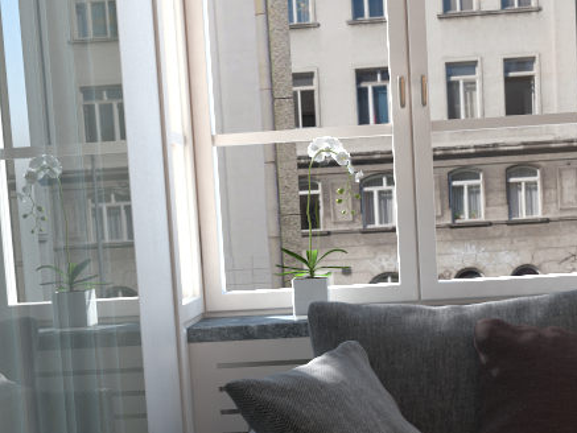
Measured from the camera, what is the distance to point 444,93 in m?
59.2

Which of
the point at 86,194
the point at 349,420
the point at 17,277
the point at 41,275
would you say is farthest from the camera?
the point at 349,420

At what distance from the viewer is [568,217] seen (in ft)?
186

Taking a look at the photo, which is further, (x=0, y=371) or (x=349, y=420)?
(x=349, y=420)

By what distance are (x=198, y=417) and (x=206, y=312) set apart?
436 millimetres

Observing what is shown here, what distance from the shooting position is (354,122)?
6084 centimetres

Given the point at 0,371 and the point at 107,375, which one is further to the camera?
the point at 107,375

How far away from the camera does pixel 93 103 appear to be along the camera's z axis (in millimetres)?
2499

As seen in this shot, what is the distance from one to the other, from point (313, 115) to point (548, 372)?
5892cm

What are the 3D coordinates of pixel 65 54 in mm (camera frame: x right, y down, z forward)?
(-429, -308, 2307)

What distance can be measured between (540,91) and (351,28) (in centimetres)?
1021

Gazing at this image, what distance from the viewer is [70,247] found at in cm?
223

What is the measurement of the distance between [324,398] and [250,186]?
58.8m

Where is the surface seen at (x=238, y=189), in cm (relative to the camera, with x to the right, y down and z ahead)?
(-261, -137, 6162)

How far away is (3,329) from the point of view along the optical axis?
1.81 metres

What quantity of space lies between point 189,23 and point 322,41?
5813 centimetres

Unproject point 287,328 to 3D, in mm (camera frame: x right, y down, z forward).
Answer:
(-4, 326, 3404)

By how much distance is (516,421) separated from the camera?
2817 millimetres

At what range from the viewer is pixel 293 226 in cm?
6075

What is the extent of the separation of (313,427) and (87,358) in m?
0.60

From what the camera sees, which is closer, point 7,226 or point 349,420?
point 7,226

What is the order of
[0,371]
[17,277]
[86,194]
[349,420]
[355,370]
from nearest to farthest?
[0,371]
[17,277]
[86,194]
[349,420]
[355,370]

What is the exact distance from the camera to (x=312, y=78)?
6149 cm
